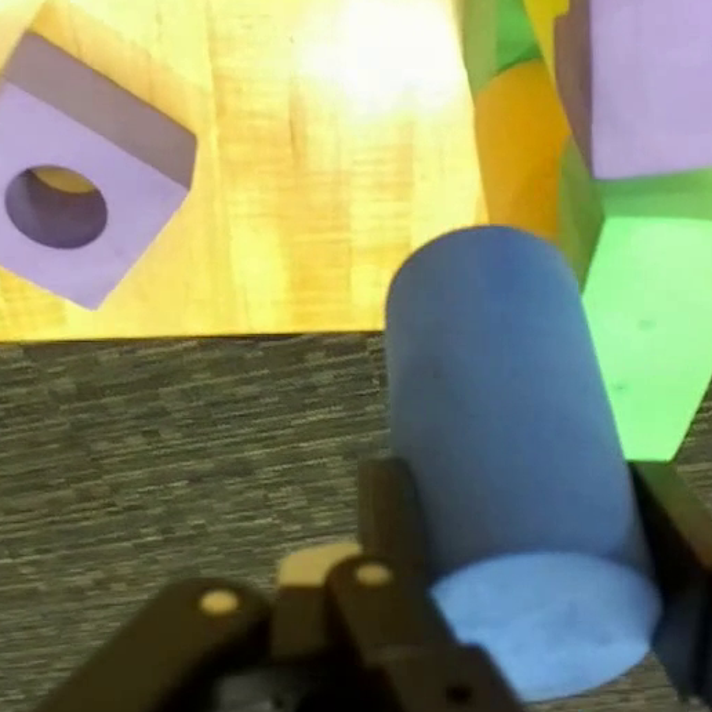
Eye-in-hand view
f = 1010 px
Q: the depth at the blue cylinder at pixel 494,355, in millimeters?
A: 169 mm or so.
